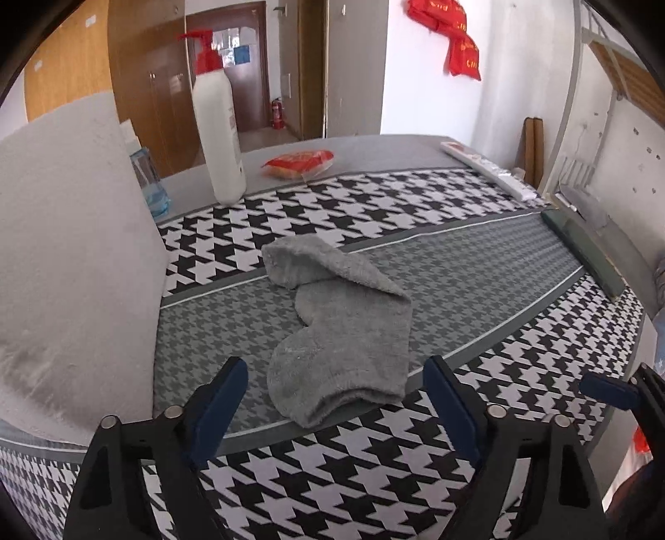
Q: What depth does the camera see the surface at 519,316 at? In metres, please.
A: About 0.160 metres.
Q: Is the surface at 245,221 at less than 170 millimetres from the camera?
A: Nope.
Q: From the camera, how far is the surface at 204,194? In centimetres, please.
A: About 27.1 centimetres.
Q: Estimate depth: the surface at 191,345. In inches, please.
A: About 5.7 inches.
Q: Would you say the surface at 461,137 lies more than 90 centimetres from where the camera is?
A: Yep.
